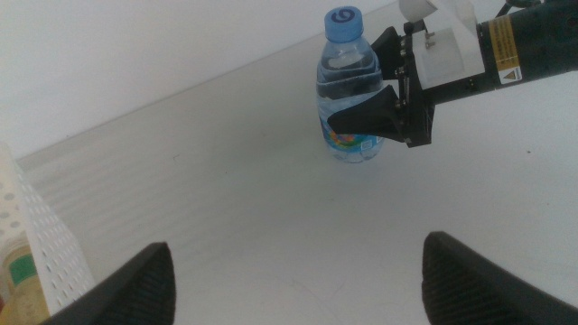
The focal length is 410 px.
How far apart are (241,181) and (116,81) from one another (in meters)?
0.220

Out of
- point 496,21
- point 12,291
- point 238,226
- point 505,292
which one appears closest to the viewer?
point 505,292

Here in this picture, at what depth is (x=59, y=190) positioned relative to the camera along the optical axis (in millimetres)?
507

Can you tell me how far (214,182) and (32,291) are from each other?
0.682 ft

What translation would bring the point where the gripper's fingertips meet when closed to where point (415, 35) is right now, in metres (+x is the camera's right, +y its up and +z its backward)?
(0.095, 0.130, -0.201)

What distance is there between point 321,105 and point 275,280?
172 millimetres

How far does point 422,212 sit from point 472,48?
0.586 feet

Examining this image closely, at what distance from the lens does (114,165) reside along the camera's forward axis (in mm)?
522

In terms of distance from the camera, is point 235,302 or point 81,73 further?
point 81,73

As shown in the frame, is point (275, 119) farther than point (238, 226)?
Yes

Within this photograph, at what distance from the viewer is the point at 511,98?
0.504 m

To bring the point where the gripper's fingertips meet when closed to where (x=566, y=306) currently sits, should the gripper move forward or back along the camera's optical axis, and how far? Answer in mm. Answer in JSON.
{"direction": "back", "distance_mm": 42}

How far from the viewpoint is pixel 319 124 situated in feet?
1.723

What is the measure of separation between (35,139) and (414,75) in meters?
0.483

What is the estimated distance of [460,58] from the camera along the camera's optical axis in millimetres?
310

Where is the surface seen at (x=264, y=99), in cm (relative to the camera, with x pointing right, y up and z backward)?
(-3.5, 8.7, -56.8)

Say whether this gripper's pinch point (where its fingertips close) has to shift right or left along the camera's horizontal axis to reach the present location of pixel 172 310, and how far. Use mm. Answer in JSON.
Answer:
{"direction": "left", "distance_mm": 37}

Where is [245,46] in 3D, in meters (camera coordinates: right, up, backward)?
(-0.063, 0.167, -0.589)

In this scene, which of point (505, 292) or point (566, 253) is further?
point (566, 253)

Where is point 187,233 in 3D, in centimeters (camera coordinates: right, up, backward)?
(-10.9, -7.6, -44.1)

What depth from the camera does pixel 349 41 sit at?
0.350m

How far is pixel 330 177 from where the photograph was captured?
46.5 centimetres

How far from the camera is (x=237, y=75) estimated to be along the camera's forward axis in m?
0.609

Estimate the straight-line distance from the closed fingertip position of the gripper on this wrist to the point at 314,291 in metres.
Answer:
0.273

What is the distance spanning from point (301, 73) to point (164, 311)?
1.693ft

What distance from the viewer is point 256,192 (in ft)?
1.526

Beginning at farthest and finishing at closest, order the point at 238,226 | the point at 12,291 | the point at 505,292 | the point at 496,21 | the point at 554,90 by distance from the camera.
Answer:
1. the point at 554,90
2. the point at 238,226
3. the point at 12,291
4. the point at 496,21
5. the point at 505,292
